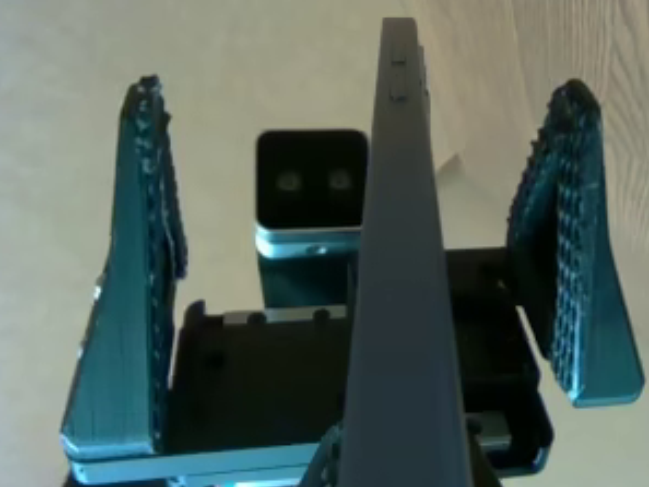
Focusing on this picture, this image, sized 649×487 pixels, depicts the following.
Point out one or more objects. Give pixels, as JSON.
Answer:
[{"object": "phone", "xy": [411, 254]}]

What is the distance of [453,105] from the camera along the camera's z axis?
798 mm

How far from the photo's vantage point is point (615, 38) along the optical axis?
1.286 ft

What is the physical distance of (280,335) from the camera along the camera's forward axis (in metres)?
0.208

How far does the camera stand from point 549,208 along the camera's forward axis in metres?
0.185

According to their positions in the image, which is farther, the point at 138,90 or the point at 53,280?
the point at 53,280

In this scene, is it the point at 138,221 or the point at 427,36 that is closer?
the point at 138,221

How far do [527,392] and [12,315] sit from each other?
1.926 feet

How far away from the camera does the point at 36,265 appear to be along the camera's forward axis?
64.9 centimetres

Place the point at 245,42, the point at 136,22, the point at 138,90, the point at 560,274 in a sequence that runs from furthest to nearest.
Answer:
1. the point at 245,42
2. the point at 136,22
3. the point at 560,274
4. the point at 138,90

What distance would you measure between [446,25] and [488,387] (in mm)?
483

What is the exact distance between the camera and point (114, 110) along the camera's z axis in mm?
568

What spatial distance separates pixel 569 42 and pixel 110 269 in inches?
14.96

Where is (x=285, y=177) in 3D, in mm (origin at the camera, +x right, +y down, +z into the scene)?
(-13, -23, 251)

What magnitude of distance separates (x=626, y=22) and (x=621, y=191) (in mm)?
231

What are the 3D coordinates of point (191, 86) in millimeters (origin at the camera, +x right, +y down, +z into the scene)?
(-107, -130, 597)

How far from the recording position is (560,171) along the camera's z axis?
0.555ft

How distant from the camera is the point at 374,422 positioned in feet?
0.244
